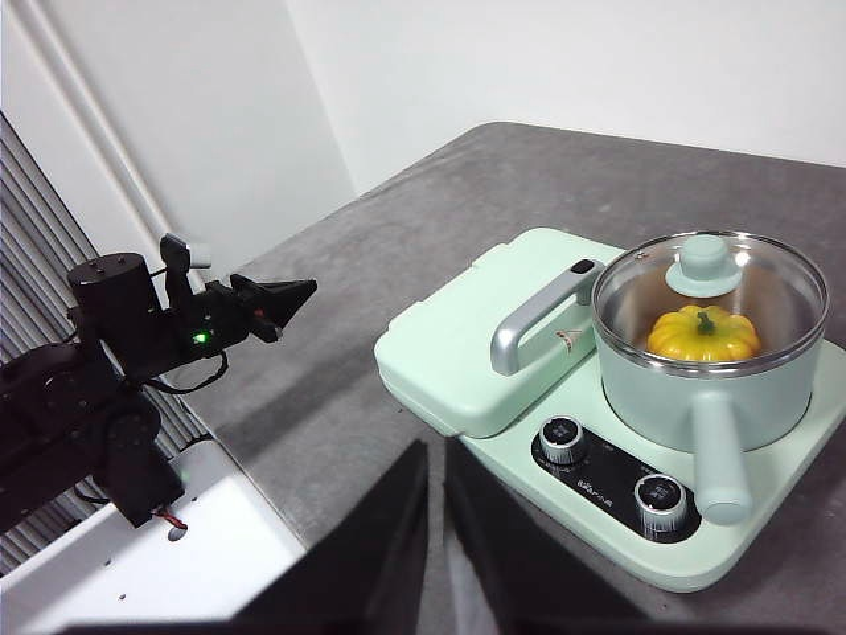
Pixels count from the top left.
1. In which direction, leftward or rightward from the camera, would a sideways sweep of the lid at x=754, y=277 bring it into contact with the knob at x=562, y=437?
leftward
2. Suppose the lid leans over sideways onto the knob. Which side of the lid should be propped, right or left, camera's view?
left
